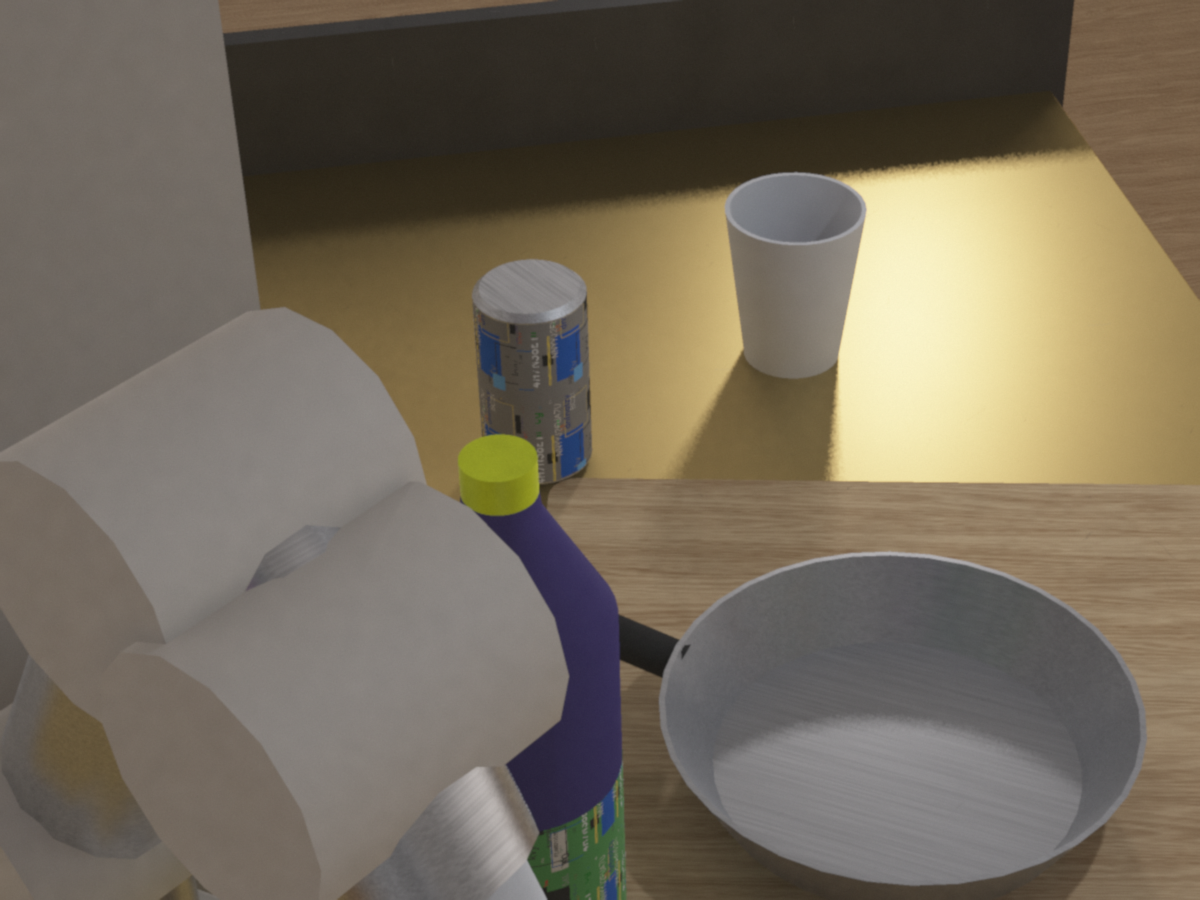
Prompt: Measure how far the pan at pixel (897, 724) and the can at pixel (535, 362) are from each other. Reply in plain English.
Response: Between the pan at pixel (897, 724) and the can at pixel (535, 362), the distance is 0.30 m.

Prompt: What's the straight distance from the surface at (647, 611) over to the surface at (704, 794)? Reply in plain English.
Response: distance from the surface at (647, 611) to the surface at (704, 794) is roughly 0.18 m

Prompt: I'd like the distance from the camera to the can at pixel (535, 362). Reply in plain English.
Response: The photo places the can at pixel (535, 362) at a depth of 1.30 m.

